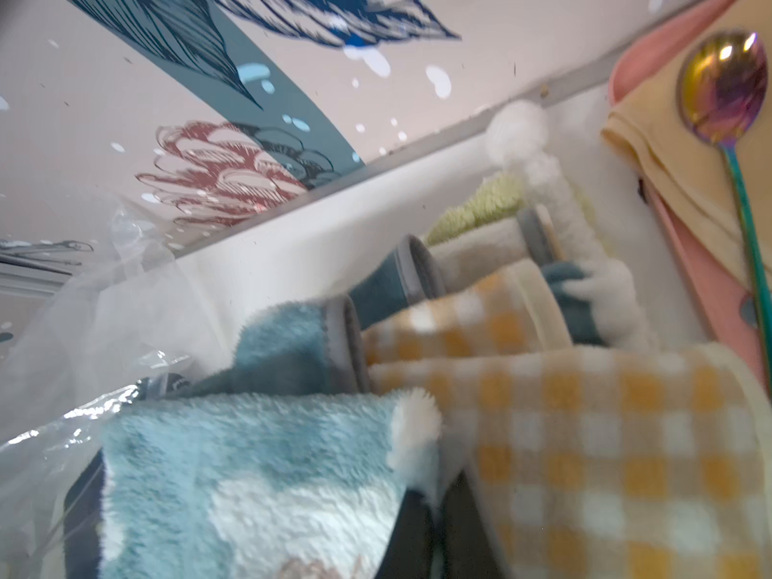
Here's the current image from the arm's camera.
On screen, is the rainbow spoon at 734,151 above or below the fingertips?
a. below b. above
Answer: b
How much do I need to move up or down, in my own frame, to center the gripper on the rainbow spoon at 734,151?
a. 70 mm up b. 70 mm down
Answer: a
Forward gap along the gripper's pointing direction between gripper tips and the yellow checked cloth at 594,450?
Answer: 10 mm
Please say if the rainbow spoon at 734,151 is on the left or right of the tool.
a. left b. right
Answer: b
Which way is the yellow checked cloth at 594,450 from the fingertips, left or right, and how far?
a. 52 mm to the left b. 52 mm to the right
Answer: b
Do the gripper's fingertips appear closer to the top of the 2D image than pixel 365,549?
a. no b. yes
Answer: b
